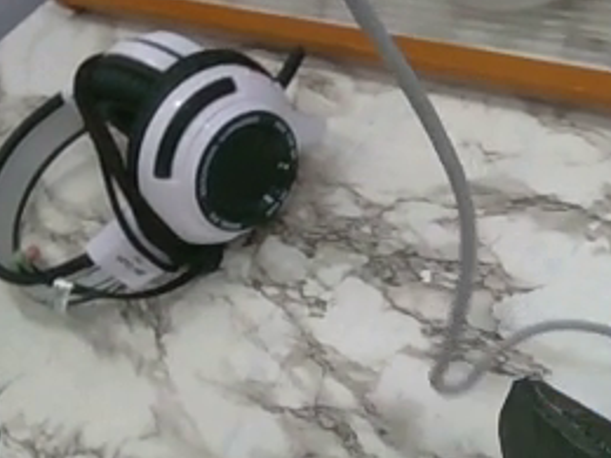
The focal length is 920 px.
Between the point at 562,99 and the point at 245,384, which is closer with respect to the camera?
the point at 245,384

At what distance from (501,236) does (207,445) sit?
0.603 ft

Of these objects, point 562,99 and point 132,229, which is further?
point 562,99

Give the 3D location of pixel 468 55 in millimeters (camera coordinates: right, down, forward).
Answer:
(94, -100, 543)

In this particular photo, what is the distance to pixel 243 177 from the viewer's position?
484 mm

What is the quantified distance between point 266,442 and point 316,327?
0.068 meters

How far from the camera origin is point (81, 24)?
73.8 cm

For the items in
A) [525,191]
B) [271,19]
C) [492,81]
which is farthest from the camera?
[271,19]

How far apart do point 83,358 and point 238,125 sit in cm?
16.0

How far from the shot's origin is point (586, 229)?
18.43 inches

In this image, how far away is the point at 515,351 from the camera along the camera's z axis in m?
0.434

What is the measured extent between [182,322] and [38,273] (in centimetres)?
8.4

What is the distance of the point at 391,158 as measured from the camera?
1.772 ft

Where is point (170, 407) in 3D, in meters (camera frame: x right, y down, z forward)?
(-0.070, 0.093, 0.472)

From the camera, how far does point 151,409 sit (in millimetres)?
475

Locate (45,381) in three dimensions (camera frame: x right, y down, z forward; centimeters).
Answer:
(-14.6, 8.6, 50.8)

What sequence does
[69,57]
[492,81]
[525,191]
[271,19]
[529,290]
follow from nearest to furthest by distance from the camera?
[529,290]
[525,191]
[492,81]
[271,19]
[69,57]

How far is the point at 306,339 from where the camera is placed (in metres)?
0.474

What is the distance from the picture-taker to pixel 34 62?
0.723m

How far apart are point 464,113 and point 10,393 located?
30.6cm

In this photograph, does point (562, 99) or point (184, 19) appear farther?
point (184, 19)

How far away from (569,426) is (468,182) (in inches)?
15.76

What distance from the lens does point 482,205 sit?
1.631 feet
